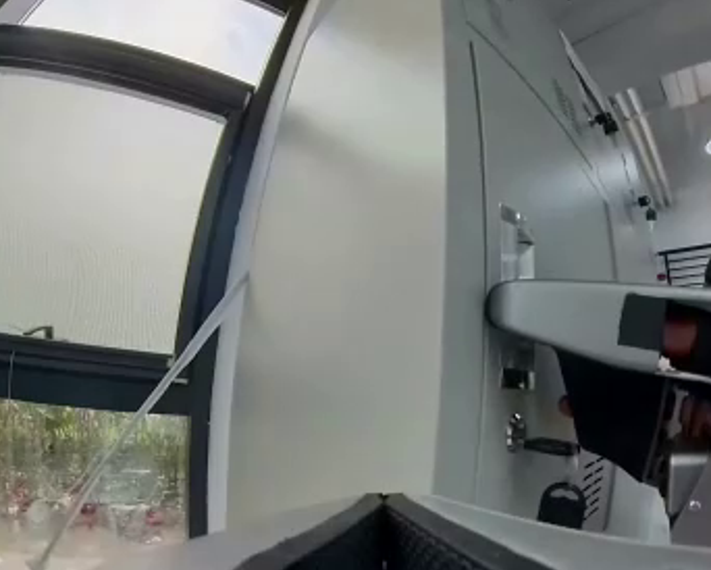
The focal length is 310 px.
measured depth of the point at (414, 342): 0.141 m
camera-nearest of the point at (117, 421) and the point at (233, 71): the point at (117, 421)
farther from camera (the point at (398, 80) vs the point at (437, 157)): the point at (398, 80)
real distance the point at (398, 80) to the point at (167, 186): 0.830 m
the point at (414, 342) → the point at (437, 157) length: 0.097 m
